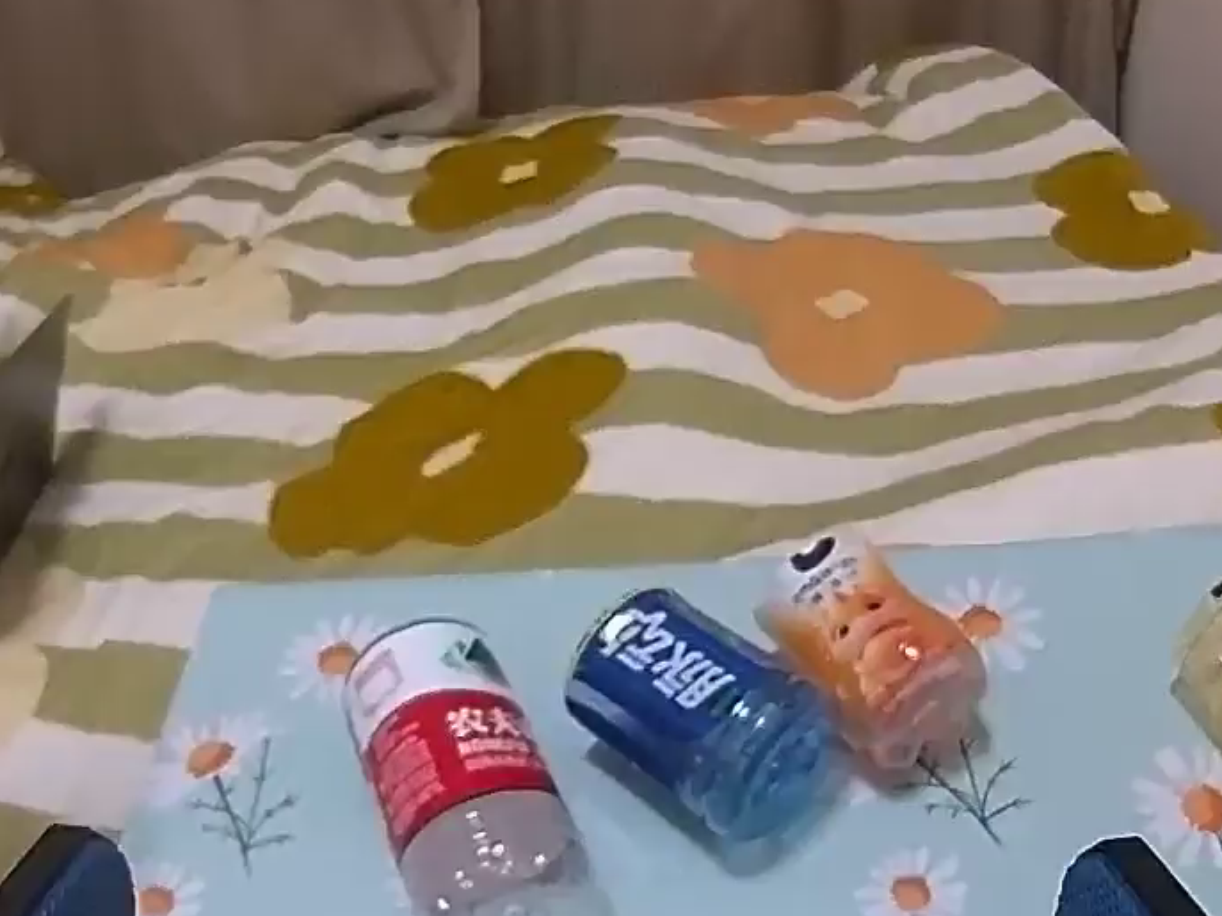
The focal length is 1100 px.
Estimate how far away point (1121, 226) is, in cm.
107.2
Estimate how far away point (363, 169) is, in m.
1.369
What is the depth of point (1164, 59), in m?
1.320
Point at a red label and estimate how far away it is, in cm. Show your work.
Position in the image: (445, 749)
Edges: (373, 786), (527, 727)
Span in the image = √((527 - 373)² + (786 - 727)²) = 165 px
True span ≈ 5.9 cm
Depth = focal length × true span / span in the image = 1100 × 5.9 / 165 = 39.3 cm
